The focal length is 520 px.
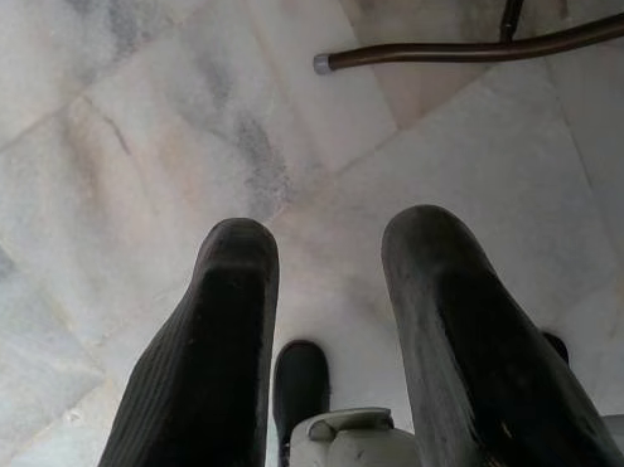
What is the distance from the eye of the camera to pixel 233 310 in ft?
0.230

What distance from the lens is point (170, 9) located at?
662mm

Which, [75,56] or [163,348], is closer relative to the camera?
[163,348]

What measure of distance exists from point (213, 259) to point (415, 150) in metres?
0.625

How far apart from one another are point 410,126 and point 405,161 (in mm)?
48

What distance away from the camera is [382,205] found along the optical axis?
673 mm

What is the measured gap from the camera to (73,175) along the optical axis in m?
0.647

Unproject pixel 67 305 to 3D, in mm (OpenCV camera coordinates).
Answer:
(-312, 92, 641)

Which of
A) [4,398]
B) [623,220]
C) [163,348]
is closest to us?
[163,348]

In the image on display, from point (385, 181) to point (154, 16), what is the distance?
1.239 ft

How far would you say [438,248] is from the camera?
88 millimetres

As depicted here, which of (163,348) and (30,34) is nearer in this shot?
(163,348)

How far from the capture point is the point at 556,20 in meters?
0.698

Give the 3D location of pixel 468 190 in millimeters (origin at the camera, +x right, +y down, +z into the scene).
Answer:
(208, -57, 683)

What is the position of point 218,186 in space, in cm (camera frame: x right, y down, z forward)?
(-12.2, -6.1, 65.9)

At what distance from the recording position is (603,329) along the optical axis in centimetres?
69.2

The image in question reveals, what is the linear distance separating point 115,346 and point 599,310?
25.13 inches

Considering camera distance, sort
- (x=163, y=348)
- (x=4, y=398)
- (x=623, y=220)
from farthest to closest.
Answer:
(x=623, y=220), (x=4, y=398), (x=163, y=348)

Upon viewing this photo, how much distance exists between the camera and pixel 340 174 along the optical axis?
67.1 cm

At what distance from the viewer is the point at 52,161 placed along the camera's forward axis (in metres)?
0.645

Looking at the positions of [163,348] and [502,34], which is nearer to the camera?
[163,348]

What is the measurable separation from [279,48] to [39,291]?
443 mm

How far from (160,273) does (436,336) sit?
61.9 cm
